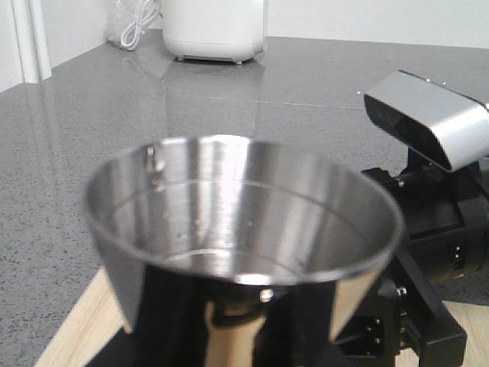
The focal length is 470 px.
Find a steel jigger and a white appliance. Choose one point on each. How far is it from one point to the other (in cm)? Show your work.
Steel jigger: at (243, 238), depth ~ 10.1 cm
White appliance: at (214, 14), depth ~ 89.0 cm
Gap in the image plane ~ 33.5 cm
Depth gap = 89.0 - 10.1 = 78.9 cm
Total distance = sqrt(gap in the image plane**2 + depth gap**2) = sqrt(33.5**2 + 78.9**2) = 85.7 cm
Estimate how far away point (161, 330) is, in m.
0.06
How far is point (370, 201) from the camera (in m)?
0.08
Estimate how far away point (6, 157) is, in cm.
52.0
